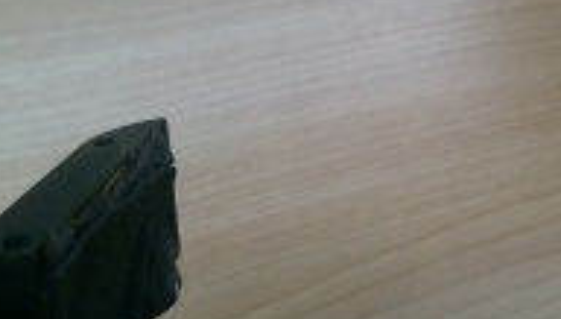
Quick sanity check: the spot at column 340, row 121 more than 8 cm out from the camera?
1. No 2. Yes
2. Yes
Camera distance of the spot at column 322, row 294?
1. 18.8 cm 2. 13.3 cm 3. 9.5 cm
1. 18.8 cm
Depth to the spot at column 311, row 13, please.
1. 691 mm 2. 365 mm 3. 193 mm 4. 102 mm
3. 193 mm
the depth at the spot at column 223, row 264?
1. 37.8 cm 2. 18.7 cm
2. 18.7 cm
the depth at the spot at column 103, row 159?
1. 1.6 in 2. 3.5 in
2. 3.5 in
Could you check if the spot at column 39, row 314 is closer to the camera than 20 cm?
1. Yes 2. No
1. Yes
